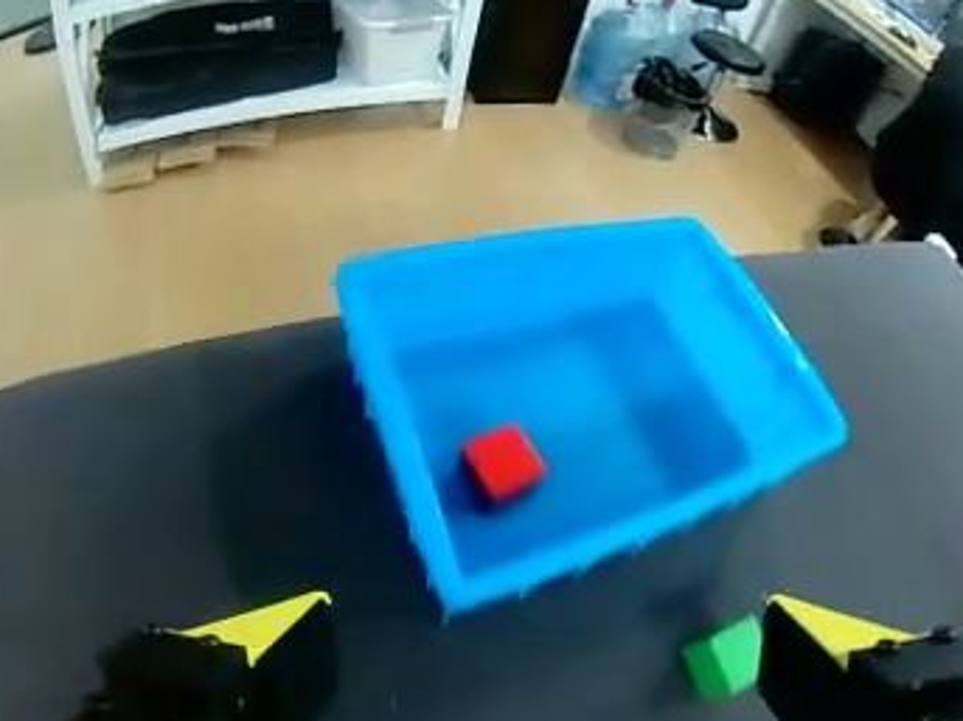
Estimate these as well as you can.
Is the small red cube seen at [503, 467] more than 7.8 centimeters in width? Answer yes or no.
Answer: no
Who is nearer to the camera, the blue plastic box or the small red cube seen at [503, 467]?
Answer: the small red cube
